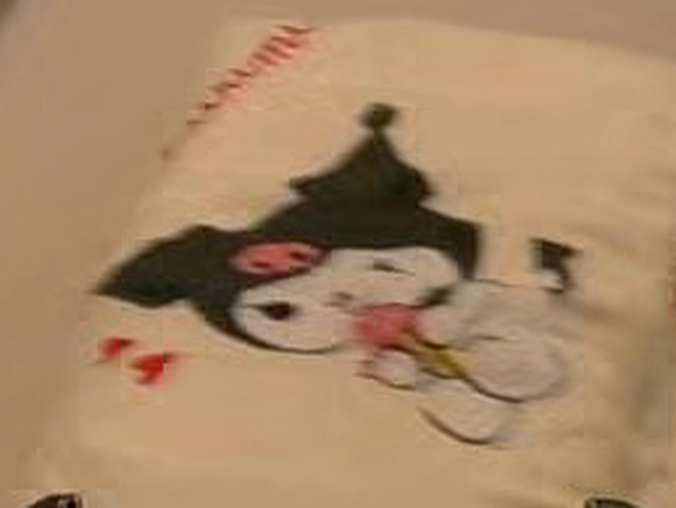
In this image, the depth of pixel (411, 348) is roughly 464 millimetres.
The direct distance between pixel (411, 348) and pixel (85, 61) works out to 449 millimetres.
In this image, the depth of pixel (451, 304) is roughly 484 millimetres.
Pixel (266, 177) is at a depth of 574 millimetres.
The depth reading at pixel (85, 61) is 811 millimetres.
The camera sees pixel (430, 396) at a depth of 446 millimetres.
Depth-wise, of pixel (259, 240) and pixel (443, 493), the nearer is pixel (443, 493).
